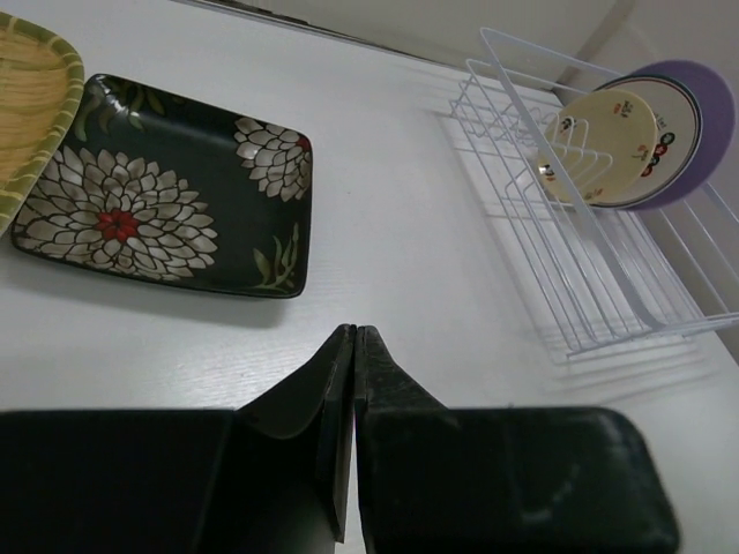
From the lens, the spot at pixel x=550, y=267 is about 21.4 in away.
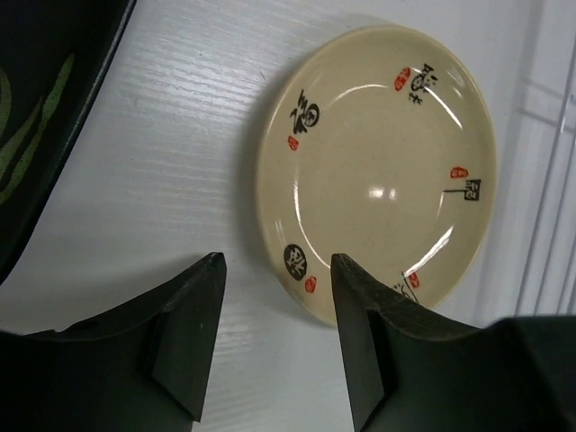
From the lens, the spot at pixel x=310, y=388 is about 7.4 in away.
